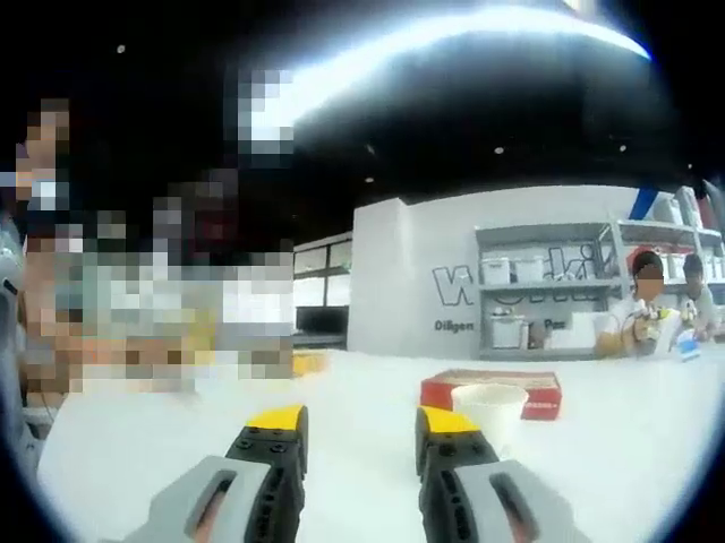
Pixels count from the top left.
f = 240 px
Which sits in front relative to the camera, the spot at pixel (426, 287) or the red box at (542, 388)?
red box at (542, 388)

i need the depth for the spot at pixel (502, 217)
In feet, please.
8.0

Which object lies further away from the lens, the spot at pixel (410, 268) or the spot at pixel (553, 306)?
spot at pixel (410, 268)

Relative to the spot at pixel (511, 117), how far back does the spot at pixel (486, 184) sit? In feet, please.
3.5

What is the true 3D distance from the spot at pixel (502, 217) to the red box at (542, 388)? In feet, please.
9.3

I need to know: is the spot at pixel (194, 464) over 0.94 feet from the camera?
no

